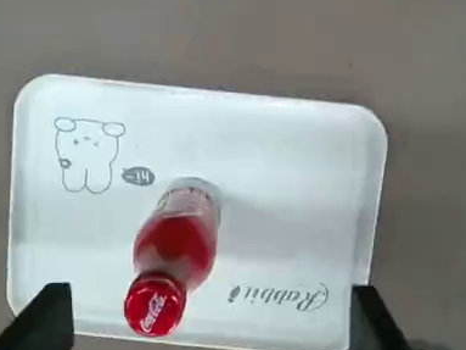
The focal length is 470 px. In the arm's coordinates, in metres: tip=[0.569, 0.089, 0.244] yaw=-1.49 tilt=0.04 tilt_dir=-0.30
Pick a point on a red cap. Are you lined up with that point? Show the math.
Red cap: at (155, 309)
Where the gripper would land: (229, 174)
Gap right in the picture ≈ -0.031 m
Gap up in the picture ≈ -0.035 m
Picture right, in the arm's axes = (cos(yaw), sin(yaw)) = (cos(-1.49), sin(-1.49)) = (0.081, -0.997)
Picture up, in the arm's axes = (-sin(yaw), cos(yaw)) = (0.997, 0.081)
Move = gap right × picture right + gap up × picture up = -0.031 × (0.081, -0.997) + (-0.035) × (0.997, 0.081) = (-0.037, 0.028) m
Target = tip + move = (0.569, 0.089) + (-0.037, 0.028) = (0.532, 0.117) m
Length of the move = √((-0.037)² + 0.028²) = 0.046 m
Lined up (within 0.02 m)? 0.046 ≥ 0.02, so no
